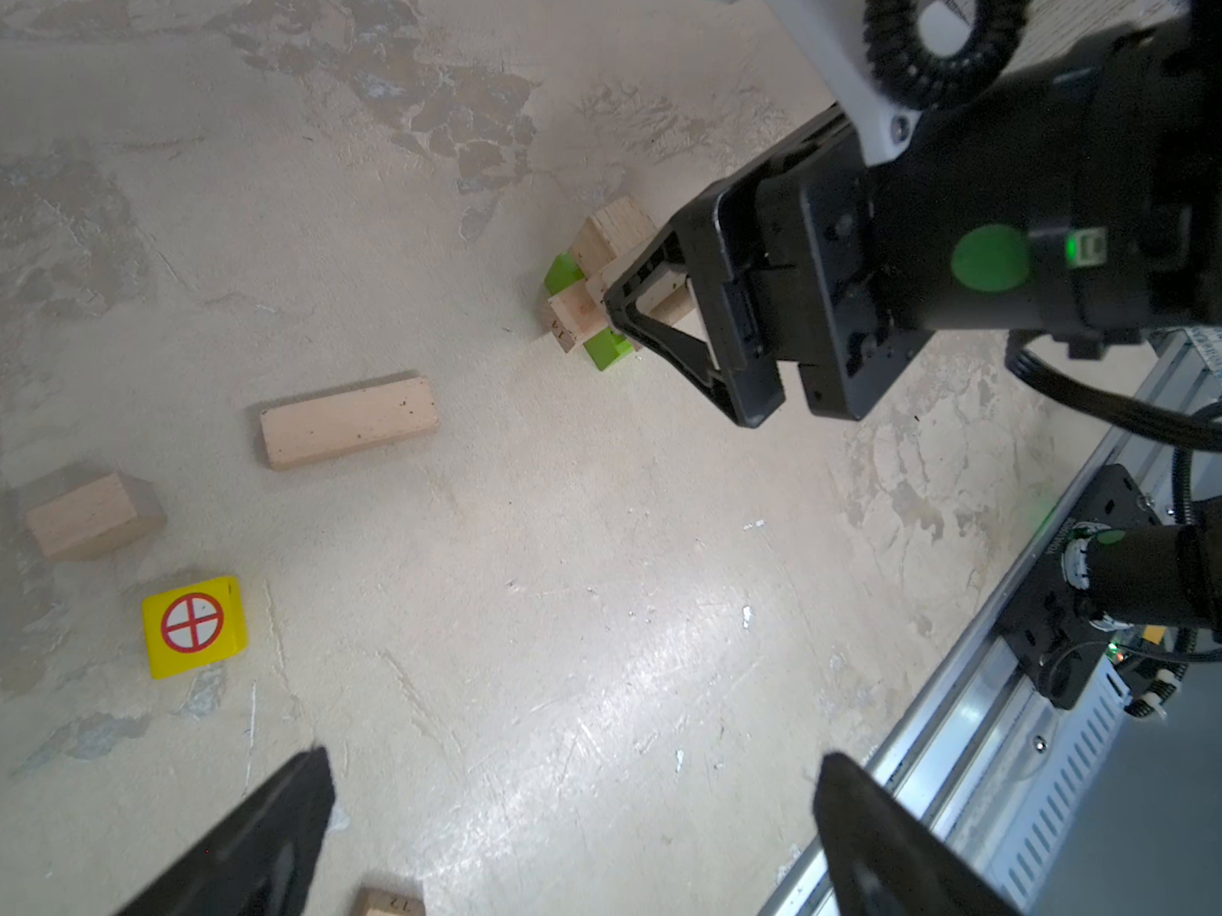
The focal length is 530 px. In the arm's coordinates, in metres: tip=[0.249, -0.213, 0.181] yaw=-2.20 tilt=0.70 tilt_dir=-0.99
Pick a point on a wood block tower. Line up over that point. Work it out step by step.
Wood block tower: at (588, 307)
Where the gripper would land: (465, 608)
Error right in the picture ~ 0.051 m
Error up in the picture ~ 0.137 m
Picture right, in the arm's axes = (cos(yaw), sin(yaw)) = (cos(-2.20), sin(-2.20)) = (-0.589, -0.808)
Picture up, in the arm's axes = (-sin(yaw), cos(yaw)) = (0.808, -0.589)
Move = error right * picture right + error up * picture up = 0.051 * (-0.589, -0.808) + 0.137 * (0.808, -0.589) = (0.081, -0.122) m
New position = tip + move = (0.249, -0.213) + (0.081, -0.122) = (0.330, -0.335) m
Distance to move = sqrt(0.081**2 + (-0.122)**2) = 0.146 m
Lined up already (within 0.02 m)? 0.146 >= 0.02, so no
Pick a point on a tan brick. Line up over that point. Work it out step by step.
Tan brick: at (347, 420)
Where the gripper would land: (465, 608)
Error right in the picture ~ -0.058 m
Error up in the picture ~ 0.081 m
Picture right, in the arm's axes = (cos(yaw), sin(yaw)) = (cos(-2.20), sin(-2.20)) = (-0.589, -0.808)
Picture up, in the arm's axes = (-sin(yaw), cos(yaw)) = (0.808, -0.589)
Move = error right * picture right + error up * picture up = -0.058 * (-0.589, -0.808) + 0.081 * (0.808, -0.589) = (0.100, -0.001) m
New position = tip + move = (0.249, -0.213) + (0.100, -0.001) = (0.349, -0.214) m
Distance to move = sqrt(0.100**2 + (-0.001)**2) = 0.100 m
Lined up already (within 0.02 m)? 0.100 >= 0.02, so no
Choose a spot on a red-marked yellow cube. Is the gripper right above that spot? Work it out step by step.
Red-marked yellow cube: at (193, 625)
Where the gripper would land: (465, 608)
Error right in the picture ~ -0.107 m
Error up in the picture ~ 0.000 m
Picture right, in the arm's axes = (cos(yaw), sin(yaw)) = (cos(-2.20), sin(-2.20)) = (-0.589, -0.808)
Picture up, in the arm's axes = (-sin(yaw), cos(yaw)) = (0.808, -0.589)
Move = error right * picture right + error up * picture up = -0.107 * (-0.589, -0.808) + 0.000 * (0.808, -0.589) = (0.063, 0.086) m
New position = tip + move = (0.249, -0.213) + (0.063, 0.086) = (0.312, -0.127) m
Distance to move = sqrt(0.063**2 + 0.086**2) = 0.107 m
Lined up (within 0.02 m)? 0.107 >= 0.02, so no
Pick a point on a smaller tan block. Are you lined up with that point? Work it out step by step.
Smaller tan block: at (91, 515)
Where the gripper would land: (465, 608)
Error right in the picture ~ -0.141 m
Error up in the picture ~ 0.039 m
Picture right, in the arm's axes = (cos(yaw), sin(yaw)) = (cos(-2.20), sin(-2.20)) = (-0.589, -0.808)
Picture up, in the arm's axes = (-sin(yaw), cos(yaw)) = (0.808, -0.589)
Move = error right * picture right + error up * picture up = -0.141 * (-0.589, -0.808) + 0.039 * (0.808, -0.589) = (0.115, 0.091) m
New position = tip + move = (0.249, -0.213) + (0.115, 0.091) = (0.364, -0.122) m
Distance to move = sqrt(0.115**2 + 0.091**2) = 0.147 m
Lined up (within 0.02 m)? 0.147 >= 0.02, so no
